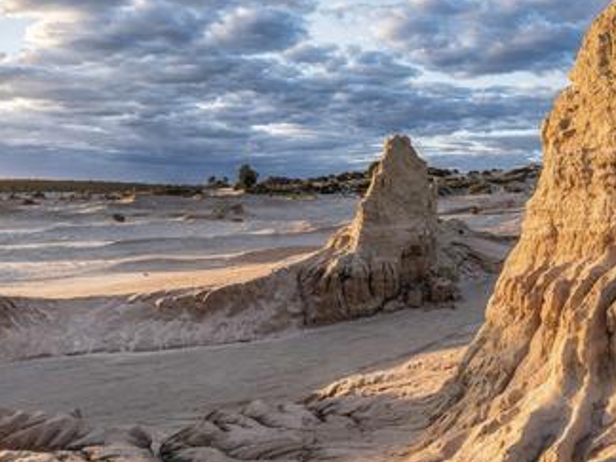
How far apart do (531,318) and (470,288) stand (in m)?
9.76

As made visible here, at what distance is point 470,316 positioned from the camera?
14546 millimetres

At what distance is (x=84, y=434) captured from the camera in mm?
8843

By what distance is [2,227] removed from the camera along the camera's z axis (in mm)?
39096

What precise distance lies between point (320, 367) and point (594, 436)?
283 inches

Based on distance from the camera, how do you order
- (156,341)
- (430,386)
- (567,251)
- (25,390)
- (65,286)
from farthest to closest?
(65,286) > (156,341) > (25,390) > (430,386) > (567,251)

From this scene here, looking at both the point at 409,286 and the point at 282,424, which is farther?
the point at 409,286

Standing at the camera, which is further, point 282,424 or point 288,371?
point 288,371

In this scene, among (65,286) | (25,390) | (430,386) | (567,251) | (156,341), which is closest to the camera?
(567,251)

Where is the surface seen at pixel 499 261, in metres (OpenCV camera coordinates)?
(3.62, 0.58, 18.71)

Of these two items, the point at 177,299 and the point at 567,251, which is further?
the point at 177,299

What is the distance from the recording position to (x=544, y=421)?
612 centimetres

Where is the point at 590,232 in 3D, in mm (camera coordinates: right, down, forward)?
(2082, 12, 7351)

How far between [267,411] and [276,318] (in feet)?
22.2

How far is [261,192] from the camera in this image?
53624 millimetres

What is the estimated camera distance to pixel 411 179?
16824mm

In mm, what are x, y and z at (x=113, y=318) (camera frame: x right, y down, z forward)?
(-3388, 1526, 16352)

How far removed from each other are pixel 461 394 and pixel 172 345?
844 centimetres

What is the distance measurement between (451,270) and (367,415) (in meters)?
8.19

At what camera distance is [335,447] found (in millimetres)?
7988

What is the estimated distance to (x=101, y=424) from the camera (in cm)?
1038

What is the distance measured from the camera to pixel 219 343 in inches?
610

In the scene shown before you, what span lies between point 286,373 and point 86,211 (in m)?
32.8
